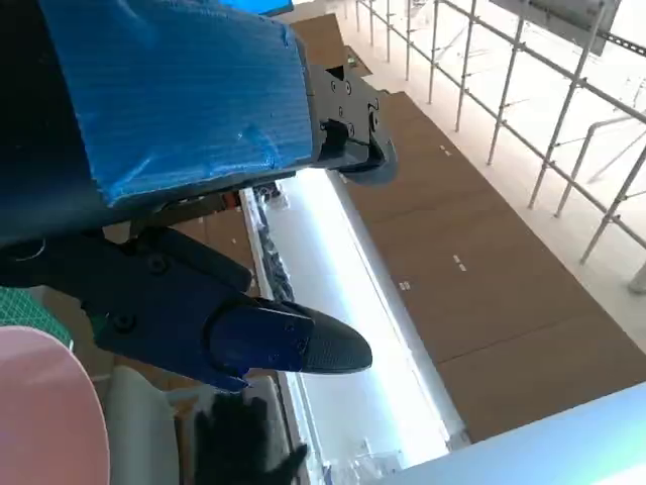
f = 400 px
[request] Which is the closer of the two, point 574,205 or point 429,423?
[reply] Point 429,423
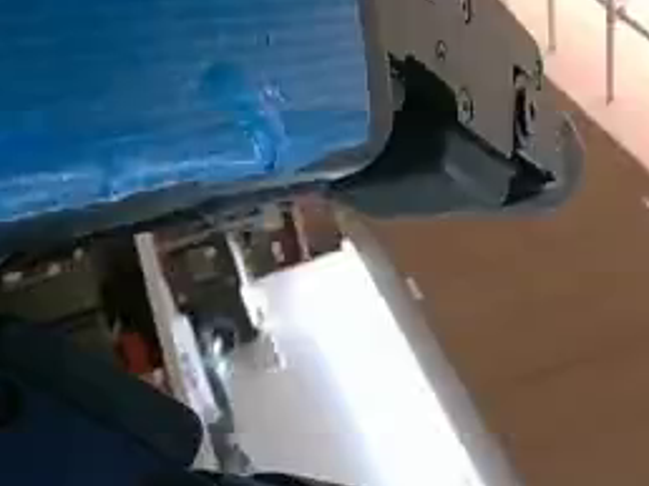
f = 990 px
[request] Which is the closer of the two, point 620,411 or point 142,343?
[reply] Point 620,411
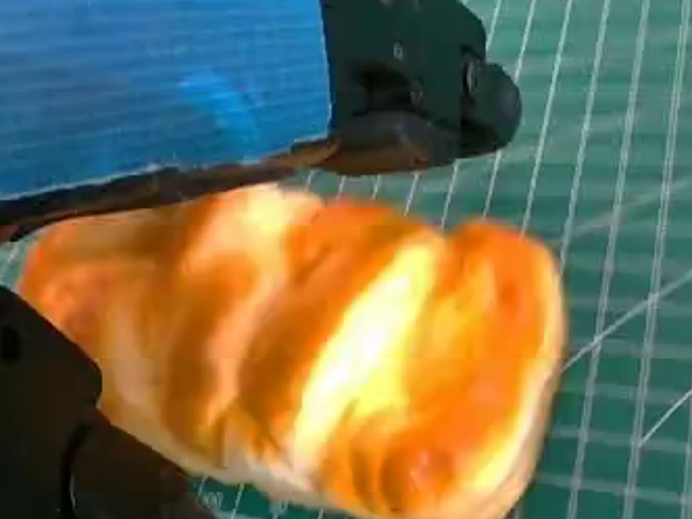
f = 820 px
[request] Which is the closer of the two, point 495,392 or point 651,194?
[reply] Point 495,392
